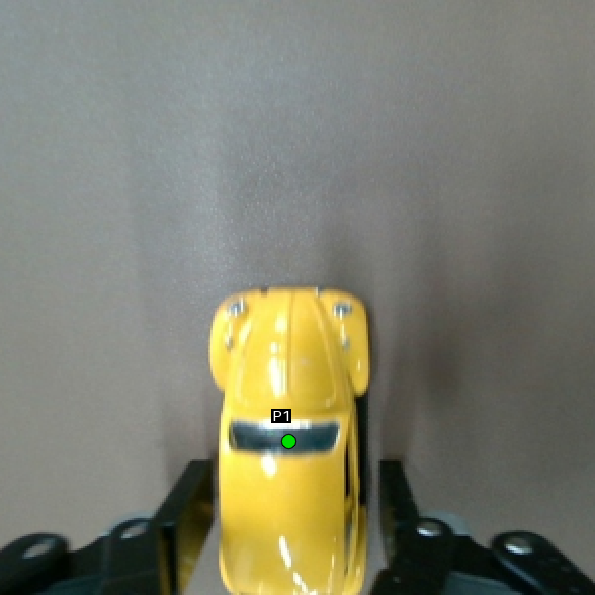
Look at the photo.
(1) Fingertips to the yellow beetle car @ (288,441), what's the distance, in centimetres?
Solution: around 4.7 cm
